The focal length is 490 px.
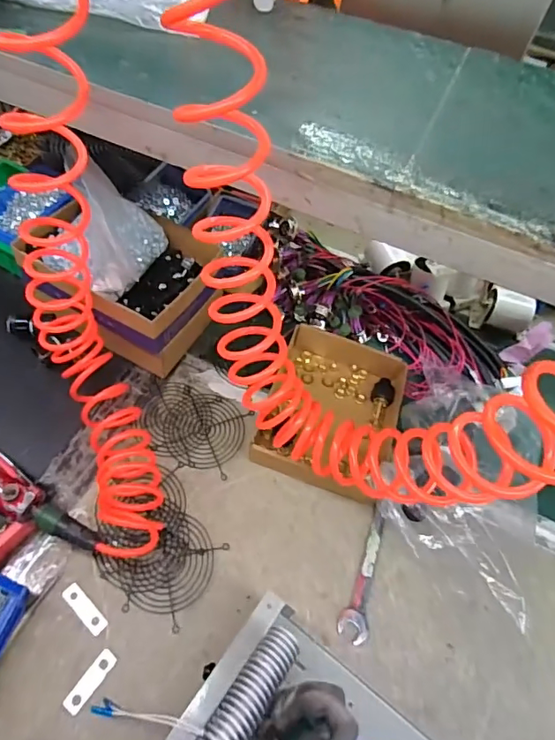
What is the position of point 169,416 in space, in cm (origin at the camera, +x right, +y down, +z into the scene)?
(-15.6, 6.5, 70.5)

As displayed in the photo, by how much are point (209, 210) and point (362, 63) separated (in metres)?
0.38

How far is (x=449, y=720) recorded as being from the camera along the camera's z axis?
56.1 cm

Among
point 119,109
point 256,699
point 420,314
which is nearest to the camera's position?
point 256,699

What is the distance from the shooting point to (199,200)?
0.85 meters

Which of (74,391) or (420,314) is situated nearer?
(74,391)

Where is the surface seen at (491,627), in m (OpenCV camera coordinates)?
(0.246, 0.298, 0.611)

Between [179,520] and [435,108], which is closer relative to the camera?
[435,108]

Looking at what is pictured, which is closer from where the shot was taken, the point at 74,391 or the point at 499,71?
the point at 499,71

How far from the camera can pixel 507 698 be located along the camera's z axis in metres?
0.58

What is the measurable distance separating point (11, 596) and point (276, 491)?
32.8 cm

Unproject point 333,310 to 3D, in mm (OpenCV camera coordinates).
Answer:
(86, -94, 767)

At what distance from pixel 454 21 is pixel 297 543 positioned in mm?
785

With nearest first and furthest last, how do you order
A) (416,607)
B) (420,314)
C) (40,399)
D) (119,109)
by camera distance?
(119,109) → (416,607) → (40,399) → (420,314)

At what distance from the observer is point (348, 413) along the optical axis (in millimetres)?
740

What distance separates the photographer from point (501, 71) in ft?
1.75

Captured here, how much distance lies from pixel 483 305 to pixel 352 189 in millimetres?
526

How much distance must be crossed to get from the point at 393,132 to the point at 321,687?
0.48m

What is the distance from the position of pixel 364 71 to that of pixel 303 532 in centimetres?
54.7

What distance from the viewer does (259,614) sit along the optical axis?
51.6 centimetres

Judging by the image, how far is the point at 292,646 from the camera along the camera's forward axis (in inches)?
17.73

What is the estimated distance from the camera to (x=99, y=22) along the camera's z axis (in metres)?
0.49

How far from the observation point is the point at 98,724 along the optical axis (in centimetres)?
51.4
